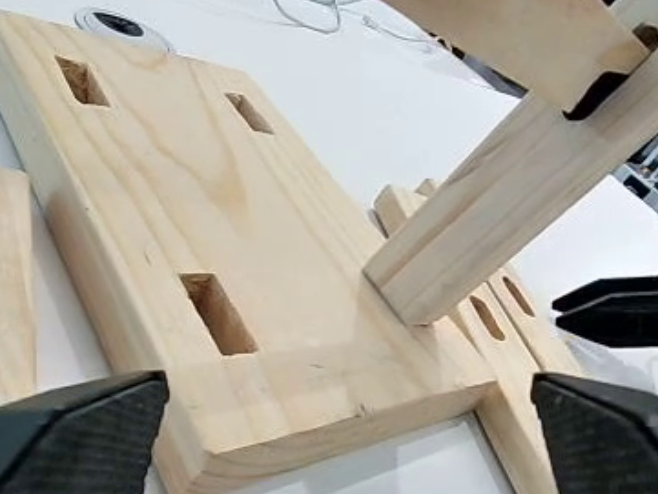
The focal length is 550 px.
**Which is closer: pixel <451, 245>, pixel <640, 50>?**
Pixel <640, 50>

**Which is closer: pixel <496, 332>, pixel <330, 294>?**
Pixel <330, 294>

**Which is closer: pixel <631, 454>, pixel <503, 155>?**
Pixel <631, 454>

